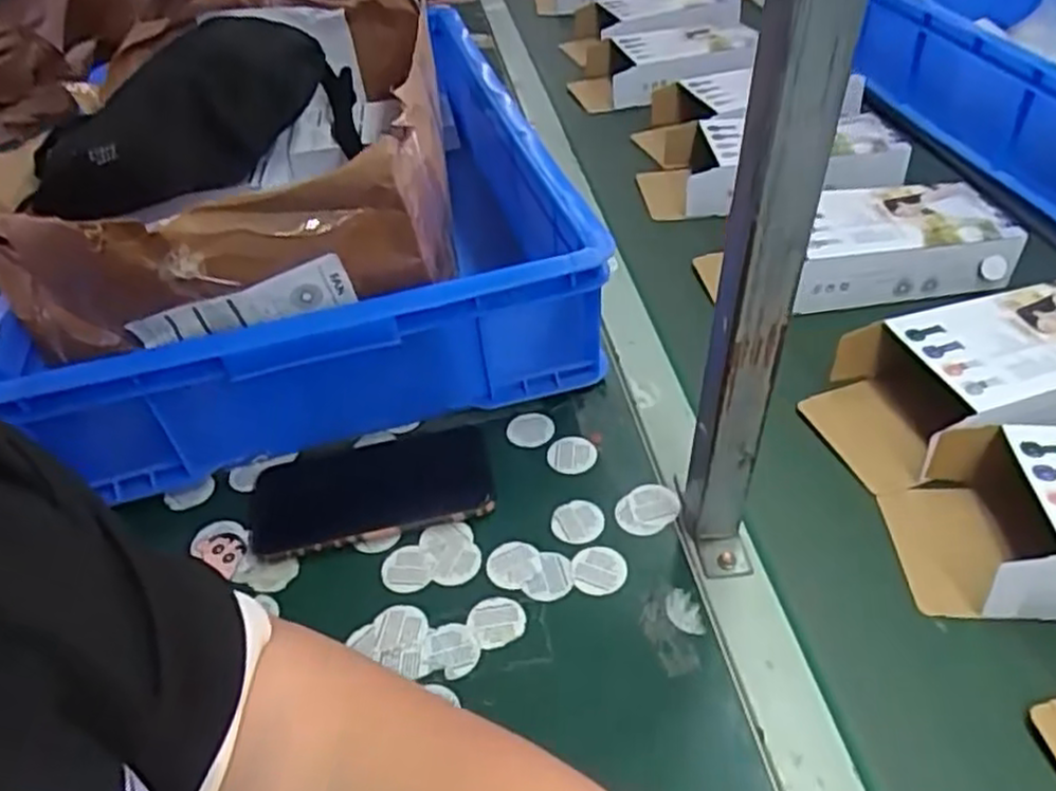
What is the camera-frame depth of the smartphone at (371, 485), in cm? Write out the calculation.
Edges: (249, 518), (491, 468)
Real span across the line of sight ≈ 17.1 cm
Span in the image = sqrt((491 - 249)^2 + (518 - 468)^2) = 247 px
Focal length ≈ 770 px
Depth = focal length * real span / span in the image = 770 * 17.1 / 247 = 53.3 cm
